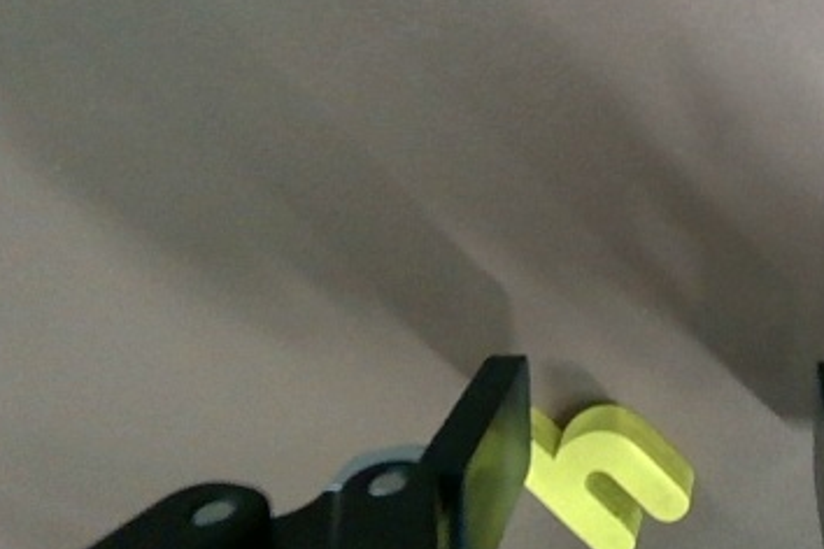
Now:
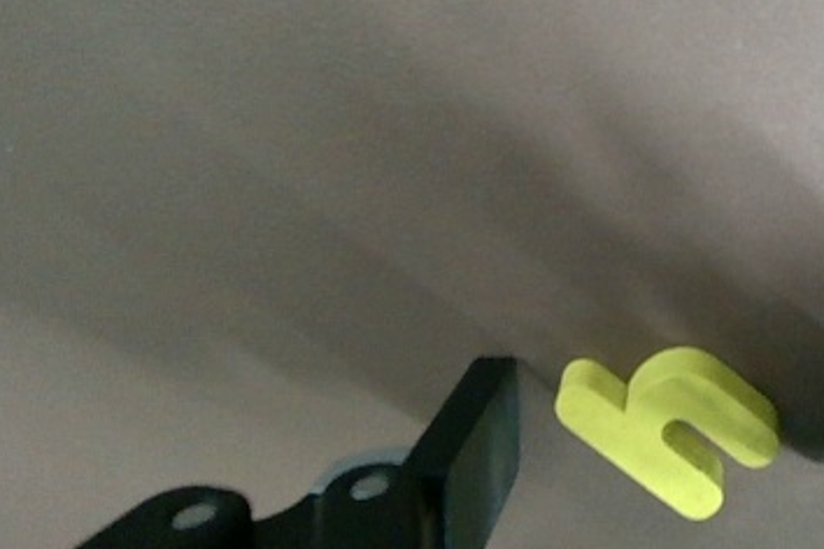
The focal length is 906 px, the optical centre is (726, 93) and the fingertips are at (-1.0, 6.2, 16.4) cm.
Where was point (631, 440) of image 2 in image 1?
[558, 484]
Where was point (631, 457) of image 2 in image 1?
[557, 497]
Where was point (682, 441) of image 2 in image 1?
[603, 489]
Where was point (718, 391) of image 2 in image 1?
[636, 450]
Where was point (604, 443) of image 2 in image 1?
[535, 483]
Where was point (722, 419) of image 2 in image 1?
[639, 476]
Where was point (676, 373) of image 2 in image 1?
[601, 430]
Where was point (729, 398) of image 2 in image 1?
[647, 458]
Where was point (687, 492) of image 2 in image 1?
[604, 535]
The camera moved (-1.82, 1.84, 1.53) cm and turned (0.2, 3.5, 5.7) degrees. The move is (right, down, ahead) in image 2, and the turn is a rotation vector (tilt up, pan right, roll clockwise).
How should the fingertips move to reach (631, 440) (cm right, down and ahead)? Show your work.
In image 1: (558, 484)
Lens distortion: small
Corrected for the turn = (558, 484) rotated by (-0.2, -3.5, -5.7) degrees = (540, 510)
Shift in x = 540 - 631 = -91 px
Pixels from centre = 540 - 726 = -186 px
Depth = (focal length * move right - pixels from centre * move ahead) / shift = (906 * (-1.82) - (-186) * 1.53) / (-91) = (-1648.92 - (-284.58)) / (-91) = -1364.34 / (-91) = 15.0 cm
Right of the camera = (x - centre x) * depth / focal length = (631 - 726) * 15.0 / 906 = -1.6 cm
Down from the camera = (y - centre y) * depth / focal length = (440 - 93) * 15.0 / 906 = 5.7 cm
Offset = (right, down, depth) - fingertips = (-1.6, 5.7, 15.0) - (-1.0, 6.2, 16.4) = (-0.6, -0.5, -1.4) cm
Between the fingers? yes
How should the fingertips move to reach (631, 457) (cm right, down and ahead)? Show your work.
In image 1: (557, 497)
Lens distortion: small
Corrected for the turn = (557, 497) rotated by (-0.2, -3.5, -5.7) degrees = (541, 523)
Shift in x = 541 - 631 = -90 px
Pixels from centre = 541 - 726 = -185 px
Depth = (focal length * move right - pixels from centre * move ahead) / shift = (906 * (-1.82) - (-185) * 1.53) / (-90) = (-1648.92 - (-283.05)) / (-90) = -1365.87 / (-90) = 15.2 cm
Right of the camera = (x - centre x) * depth / focal length = (631 - 726) * 15.2 / 906 = -1.6 cm
Down from the camera = (y - centre y) * depth / focal length = (457 - 93) * 15.2 / 906 = 6.1 cm
Offset = (right, down, depth) - fingertips = (-1.6, 6.1, 15.2) - (-1.0, 6.2, 16.4) = (-0.6, -0.1, -1.2) cm
Between the fingers? yes
